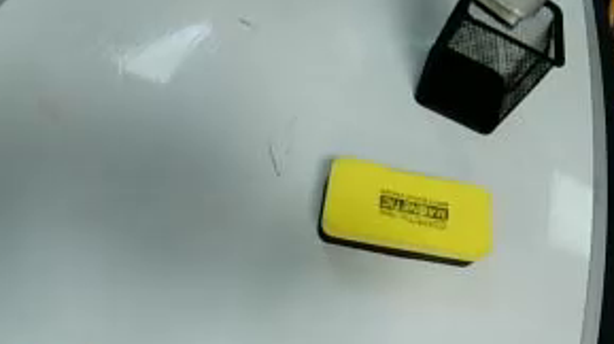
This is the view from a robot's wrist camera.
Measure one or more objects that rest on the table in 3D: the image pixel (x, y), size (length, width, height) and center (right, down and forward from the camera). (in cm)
1. yellow whiteboard eraser: [366, 204], [10.8, 5.3, 2.6], [6.2, 3.0, 27.8] cm

